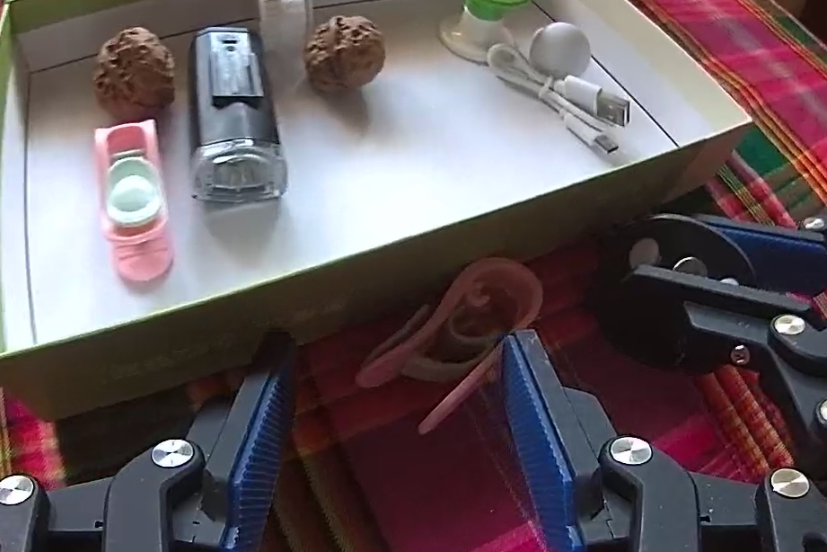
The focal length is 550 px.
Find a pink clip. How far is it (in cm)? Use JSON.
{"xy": [454, 337], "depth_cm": 12.9}
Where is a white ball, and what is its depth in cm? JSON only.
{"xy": [559, 48], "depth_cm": 20.3}
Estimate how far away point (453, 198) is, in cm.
17.2
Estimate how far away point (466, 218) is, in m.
0.120
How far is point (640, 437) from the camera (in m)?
0.130
